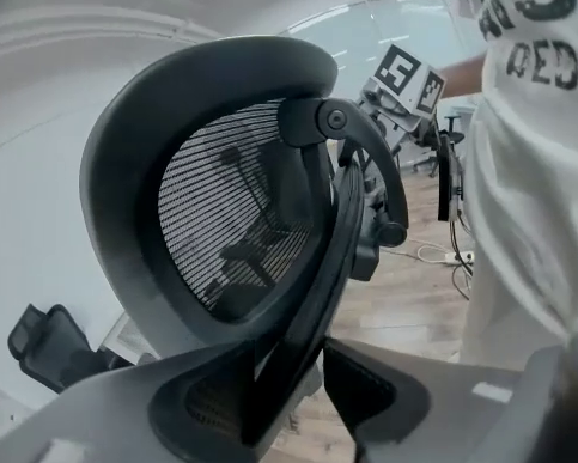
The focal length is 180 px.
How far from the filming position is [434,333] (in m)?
0.731

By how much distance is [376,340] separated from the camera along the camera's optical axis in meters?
0.864

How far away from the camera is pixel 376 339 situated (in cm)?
86.9

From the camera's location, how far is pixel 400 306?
37.78 inches

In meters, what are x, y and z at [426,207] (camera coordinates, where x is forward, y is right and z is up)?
(1.587, 1.401, 0.276)

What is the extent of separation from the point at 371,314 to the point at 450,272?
0.637m

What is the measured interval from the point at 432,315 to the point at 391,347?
317 millimetres

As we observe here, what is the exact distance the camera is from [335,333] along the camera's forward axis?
1.009 meters

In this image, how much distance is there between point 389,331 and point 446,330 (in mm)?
332

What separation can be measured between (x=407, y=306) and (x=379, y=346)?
1.018ft

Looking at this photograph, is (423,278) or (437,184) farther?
(437,184)

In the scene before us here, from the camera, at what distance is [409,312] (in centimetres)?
89.8

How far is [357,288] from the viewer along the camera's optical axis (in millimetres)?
1219

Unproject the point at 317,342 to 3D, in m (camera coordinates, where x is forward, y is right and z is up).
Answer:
(0.083, 0.015, -0.058)

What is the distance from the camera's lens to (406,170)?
7.994 feet
